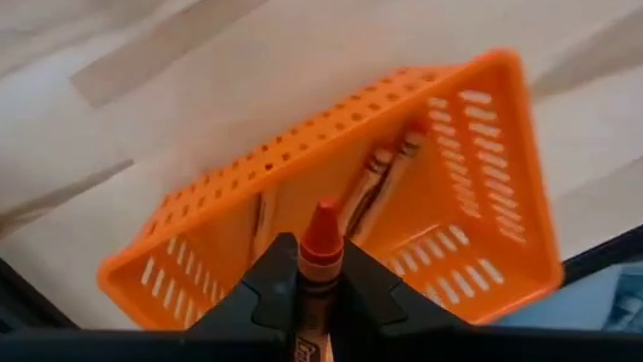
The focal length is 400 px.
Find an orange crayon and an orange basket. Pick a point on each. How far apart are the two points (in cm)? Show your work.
Orange crayon: at (315, 284), depth ~ 8.0 cm
Orange basket: at (489, 182), depth ~ 16.4 cm
Offset in the image plane ~ 8.5 cm
Depth offset = 16.4 - 8.0 = 8.4 cm
Straight-line distance = sqrt(offset in the image plane**2 + depth offset**2) = sqrt(8.5**2 + 8.4**2) = 12.0 cm
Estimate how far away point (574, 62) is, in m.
0.185
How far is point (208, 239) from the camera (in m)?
0.200
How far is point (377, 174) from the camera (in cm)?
18.6
